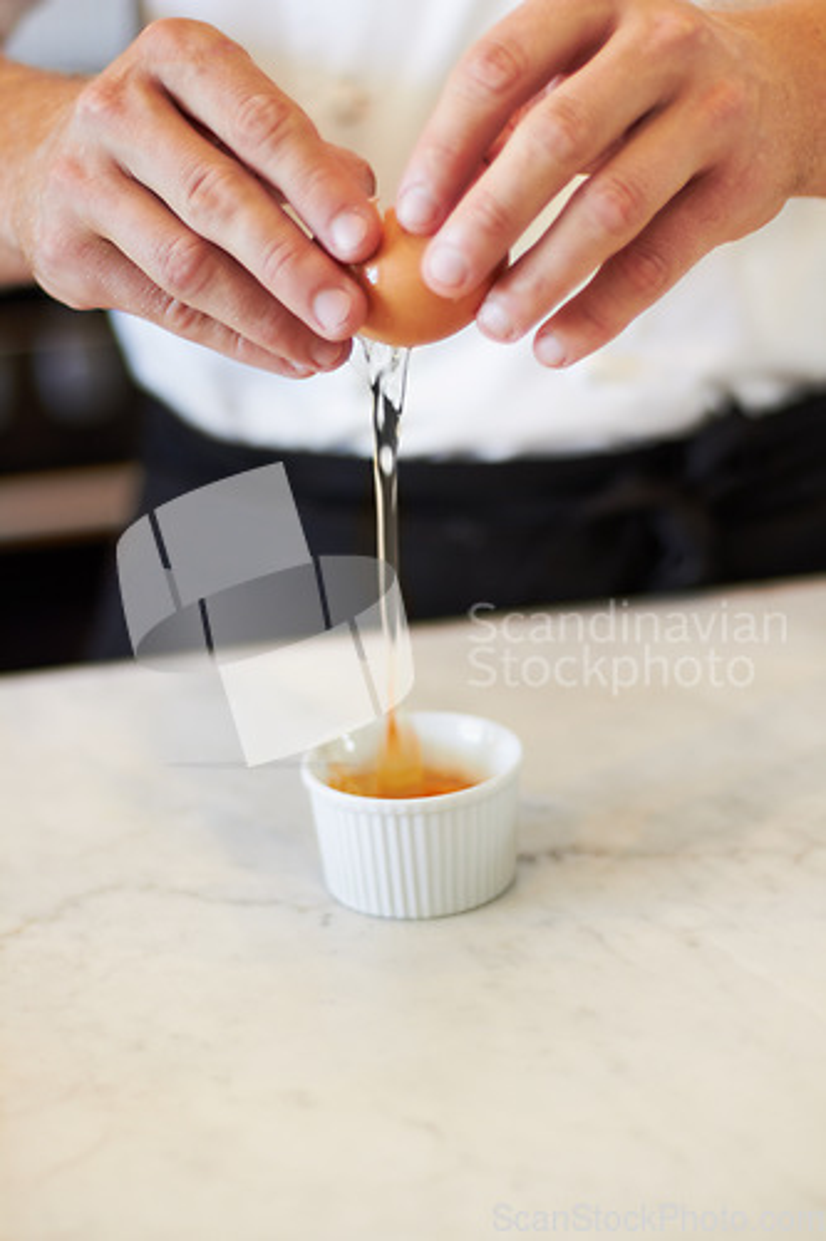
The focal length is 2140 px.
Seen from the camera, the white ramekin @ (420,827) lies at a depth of 83.8 cm.
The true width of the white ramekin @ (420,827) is 8.8 cm.
